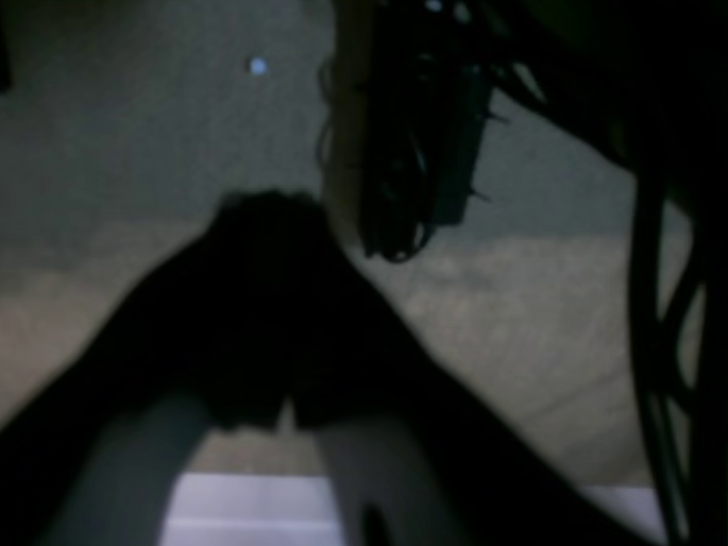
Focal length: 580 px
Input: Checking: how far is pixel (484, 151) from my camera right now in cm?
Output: 65.7 cm.
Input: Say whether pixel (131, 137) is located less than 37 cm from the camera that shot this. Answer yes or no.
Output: No.
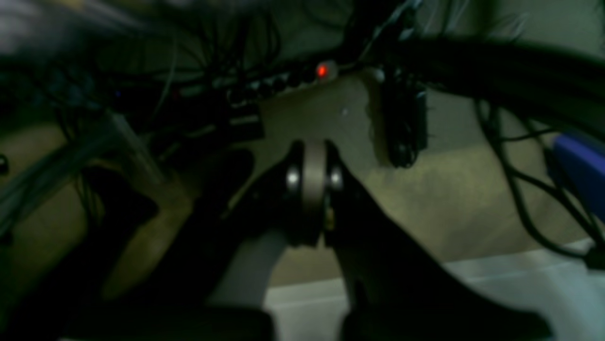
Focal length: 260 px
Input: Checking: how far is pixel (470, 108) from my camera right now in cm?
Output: 33.0 cm.
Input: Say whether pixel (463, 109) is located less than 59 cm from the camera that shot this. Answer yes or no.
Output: Yes.
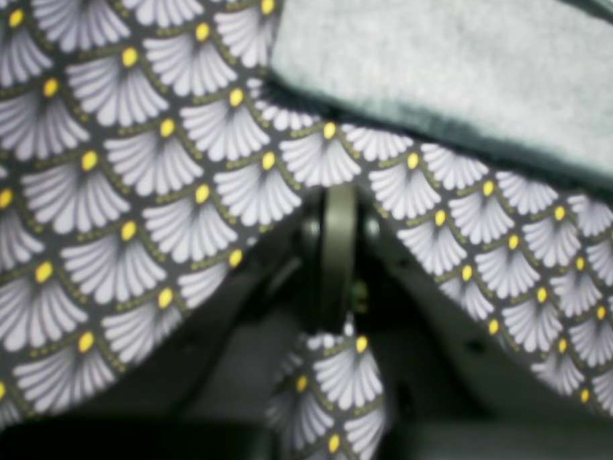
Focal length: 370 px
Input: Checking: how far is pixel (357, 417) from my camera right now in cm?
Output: 14.4 cm.
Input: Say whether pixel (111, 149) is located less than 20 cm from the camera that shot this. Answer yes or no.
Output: Yes.
